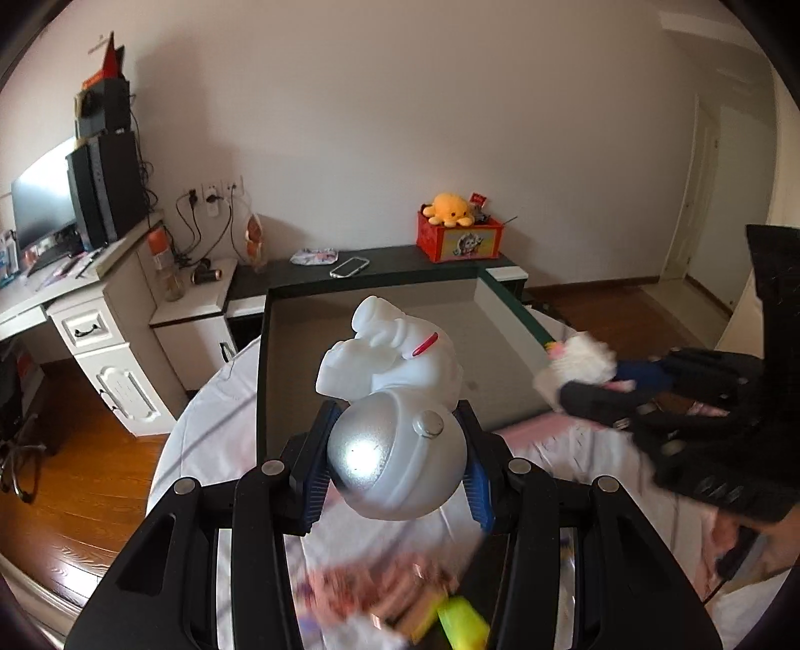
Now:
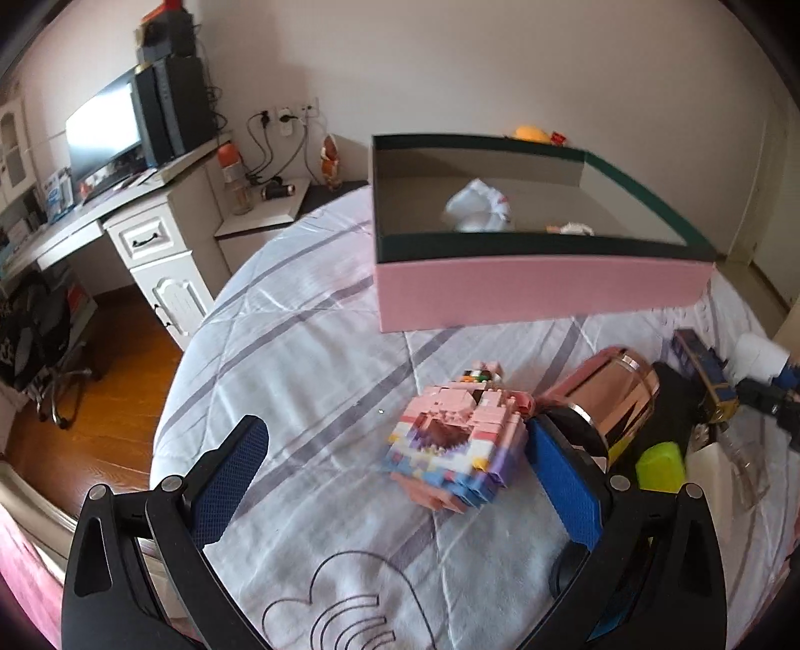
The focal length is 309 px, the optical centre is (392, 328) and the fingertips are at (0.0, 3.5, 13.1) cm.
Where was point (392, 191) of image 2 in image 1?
[287, 340]
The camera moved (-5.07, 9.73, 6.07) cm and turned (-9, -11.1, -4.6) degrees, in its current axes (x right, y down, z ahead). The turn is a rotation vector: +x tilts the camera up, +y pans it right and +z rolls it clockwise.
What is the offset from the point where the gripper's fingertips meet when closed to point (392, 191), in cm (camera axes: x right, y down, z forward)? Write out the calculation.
Match in image 1: (287, 340)
Lens distortion: too large to triangulate
Estimated depth ≈ 29.1 cm
Right of the camera ≈ 0.0 cm
Down from the camera ≈ -14.0 cm
Offset = (right, down, depth) - fingertips = (0.0, -14.0, 29.1) - (0.0, 3.5, 13.1) = (0.0, -17.5, 16.0) cm
Between the fingers? no
